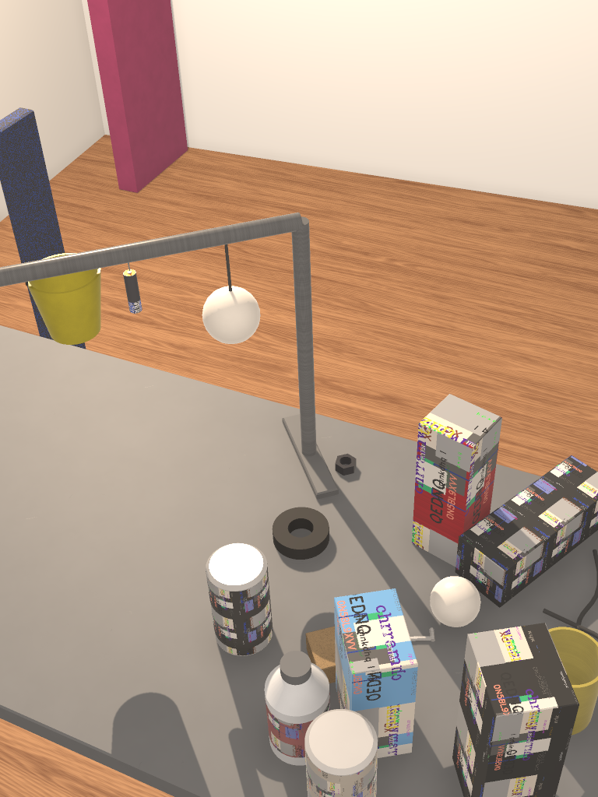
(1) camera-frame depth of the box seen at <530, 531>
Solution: It's 114.5 cm away.
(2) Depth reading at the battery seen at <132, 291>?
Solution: Depth: 109.3 cm.
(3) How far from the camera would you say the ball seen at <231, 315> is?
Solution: 112.9 cm.
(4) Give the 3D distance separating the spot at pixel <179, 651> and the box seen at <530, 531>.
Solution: 42.5 cm or so.
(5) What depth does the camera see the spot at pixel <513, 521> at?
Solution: Close to 115.8 cm.
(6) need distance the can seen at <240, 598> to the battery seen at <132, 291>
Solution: My estimate is 35.5 cm.
